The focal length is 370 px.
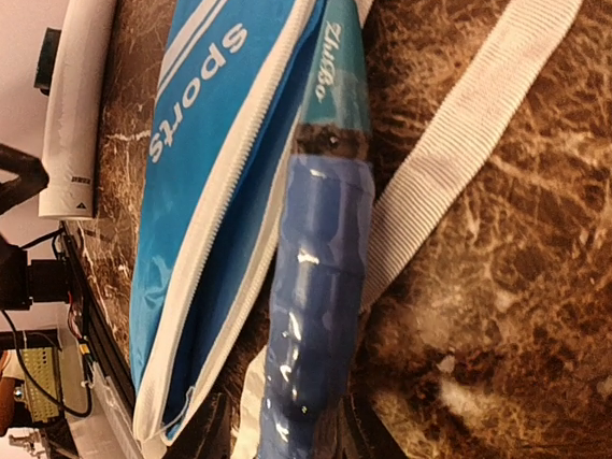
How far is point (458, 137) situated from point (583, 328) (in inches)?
2.33

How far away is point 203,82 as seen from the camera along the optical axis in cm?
14.2

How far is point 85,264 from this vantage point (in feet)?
1.334

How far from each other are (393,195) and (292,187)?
31mm

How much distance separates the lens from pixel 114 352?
0.318 meters

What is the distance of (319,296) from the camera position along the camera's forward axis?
9.5 cm

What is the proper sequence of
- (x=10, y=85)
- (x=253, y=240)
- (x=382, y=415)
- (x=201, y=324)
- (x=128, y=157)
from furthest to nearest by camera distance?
(x=10, y=85) > (x=128, y=157) > (x=201, y=324) > (x=253, y=240) > (x=382, y=415)

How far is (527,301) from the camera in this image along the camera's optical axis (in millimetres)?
79

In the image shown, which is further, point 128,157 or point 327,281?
point 128,157

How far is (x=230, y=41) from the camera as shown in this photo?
13.4 centimetres

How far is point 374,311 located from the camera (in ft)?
0.368

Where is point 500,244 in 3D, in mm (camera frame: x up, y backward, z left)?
(-4, -85, -50)

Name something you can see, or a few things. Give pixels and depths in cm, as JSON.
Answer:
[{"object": "handle", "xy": [314, 287], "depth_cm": 9.5}]

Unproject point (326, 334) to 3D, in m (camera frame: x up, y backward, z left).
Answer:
(-0.028, -0.095, -0.006)

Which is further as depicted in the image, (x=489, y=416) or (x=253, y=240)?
(x=253, y=240)

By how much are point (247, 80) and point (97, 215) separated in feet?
1.046

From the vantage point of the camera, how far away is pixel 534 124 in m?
0.078

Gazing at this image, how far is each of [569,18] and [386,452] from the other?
11.2 centimetres
